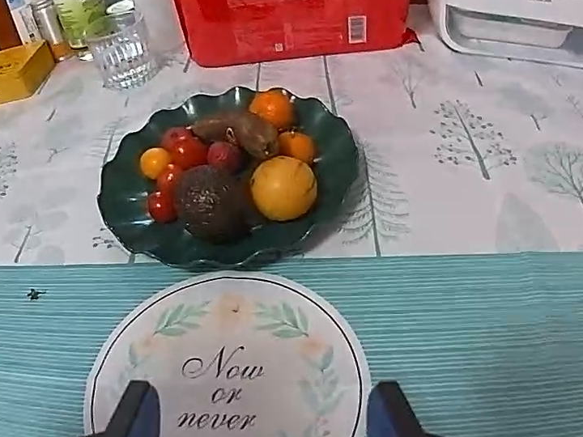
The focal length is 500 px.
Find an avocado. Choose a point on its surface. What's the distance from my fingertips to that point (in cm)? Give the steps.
Where the fingertips would meet: at (266, 399), depth ≈ 12.9 cm
Avocado: at (209, 197), depth ≈ 37.8 cm
Ahead = object depth - fingertip depth = 37.8 - 12.9 = 24.9 cm
Right of the fingertips ≈ -4.2 cm
Down from the fingertips ≈ -8.7 cm
Straight-line distance = sqrt(ahead^2 + right^2 + down^2) = sqrt(24.9^2 + (-4.2)^2 + (-8.7)^2) = 26.7 cm
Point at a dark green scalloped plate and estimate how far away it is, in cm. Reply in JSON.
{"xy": [123, 190], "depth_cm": 45.6}
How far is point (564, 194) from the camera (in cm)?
40.1
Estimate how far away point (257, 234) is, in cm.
40.8
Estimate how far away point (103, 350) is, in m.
0.368
